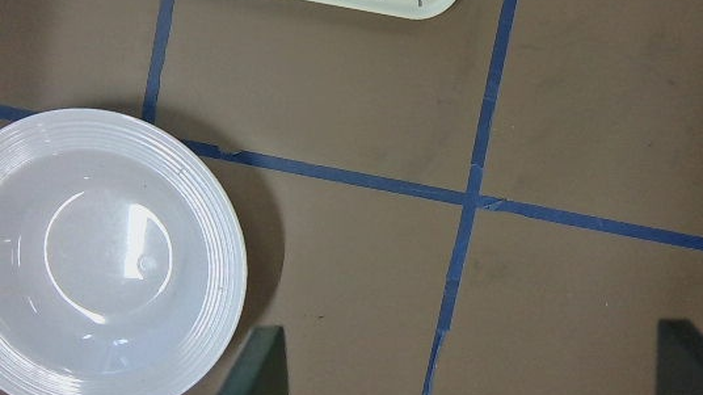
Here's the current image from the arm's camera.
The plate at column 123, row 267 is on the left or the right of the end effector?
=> left
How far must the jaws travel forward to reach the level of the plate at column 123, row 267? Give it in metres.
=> 0.283m
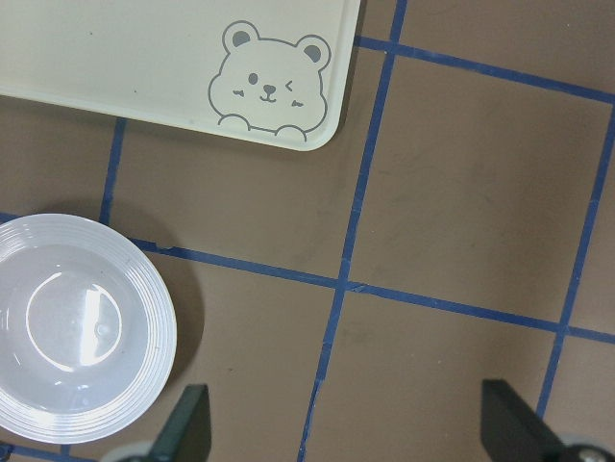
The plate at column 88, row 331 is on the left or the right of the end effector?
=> left
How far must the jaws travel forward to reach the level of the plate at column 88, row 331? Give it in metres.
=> 0.281m
